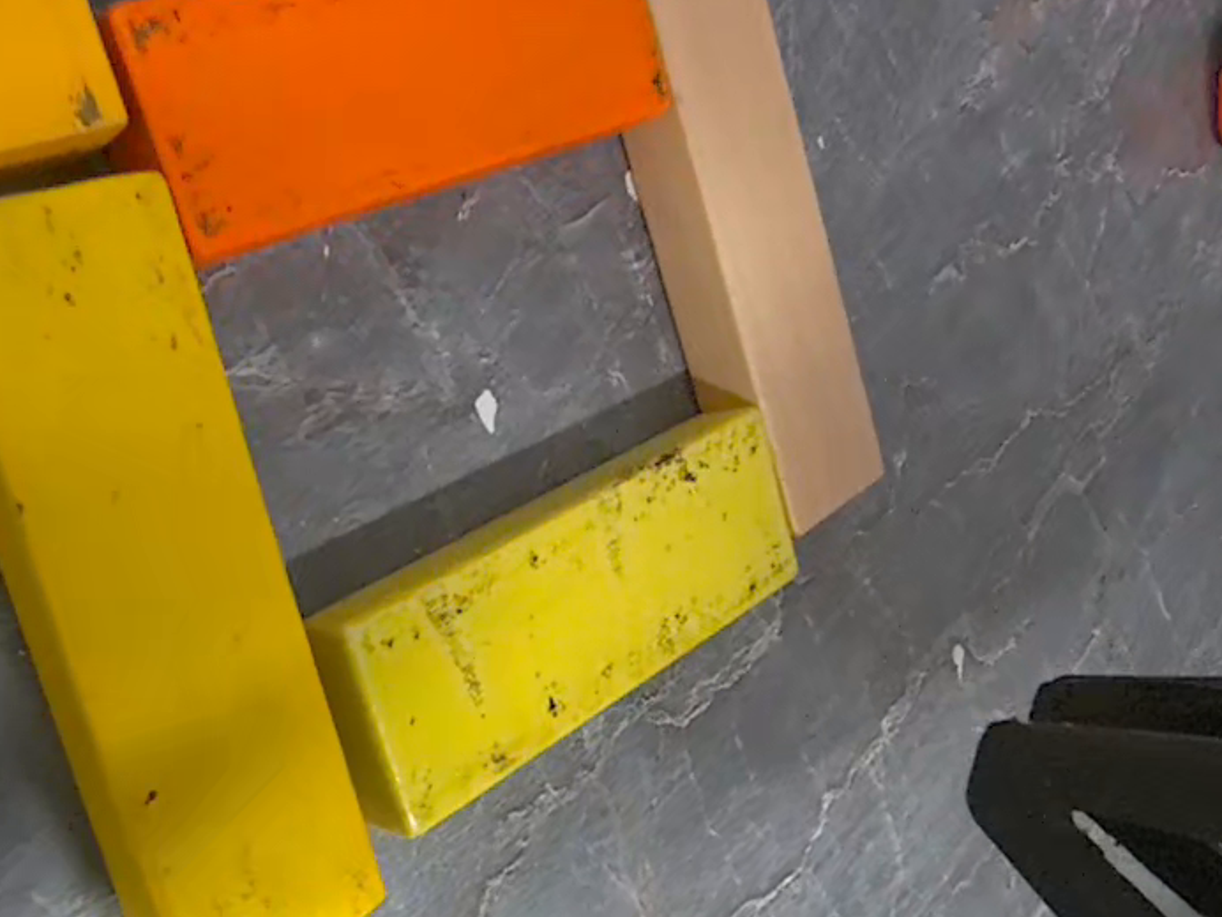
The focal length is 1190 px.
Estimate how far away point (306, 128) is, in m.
0.150
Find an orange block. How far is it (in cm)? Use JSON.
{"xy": [332, 92], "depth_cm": 15.2}
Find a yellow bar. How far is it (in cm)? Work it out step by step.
Pixel: (474, 659)
Edges: (511, 514), (610, 704)
Apparent size = √((610 − 511)² + (704 − 514)²) = 214 px
Real size ≈ 3.1 cm
Distance = focal length × real size / apparent size = 1190 × 3.1 / 214 = 17.2 cm
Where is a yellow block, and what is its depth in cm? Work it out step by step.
Pixel: (50, 283)
Edges: (23, 631), (276, 547)
Apparent size = √((276 − 23)² + (631 − 547)²) = 267 px
Real size ≈ 3.1 cm
Distance = focal length × real size / apparent size = 1190 × 3.1 / 267 = 13.8 cm
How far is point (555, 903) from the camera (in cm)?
19.2
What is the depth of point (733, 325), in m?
0.198
